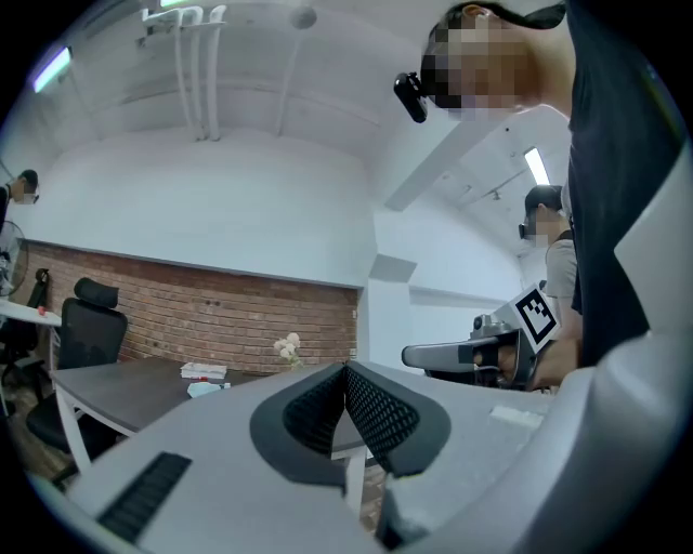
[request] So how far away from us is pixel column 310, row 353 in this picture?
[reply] About 114.4 centimetres from the camera.
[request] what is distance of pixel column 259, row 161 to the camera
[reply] Its depth is about 127.8 centimetres.
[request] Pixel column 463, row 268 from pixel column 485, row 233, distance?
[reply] It comes to 168.2 centimetres.
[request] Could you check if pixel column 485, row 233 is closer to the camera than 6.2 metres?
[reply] yes
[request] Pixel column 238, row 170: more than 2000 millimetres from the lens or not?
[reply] no
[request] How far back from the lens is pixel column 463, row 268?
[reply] Somewhere near 191.2 centimetres.
